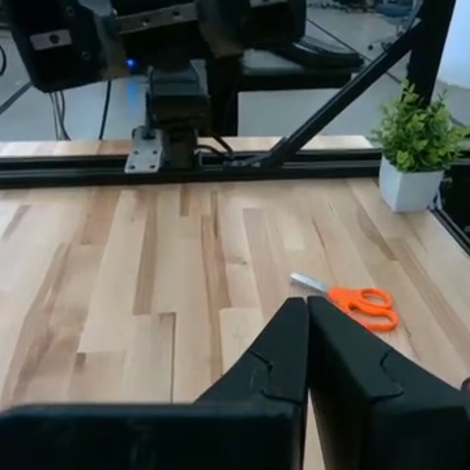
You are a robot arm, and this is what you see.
the orange scissors left-right offset from the jaws (centimetres; use signs: + is right)	9.4
remaining TCP advance to the orange scissors (centimetres)	30.7
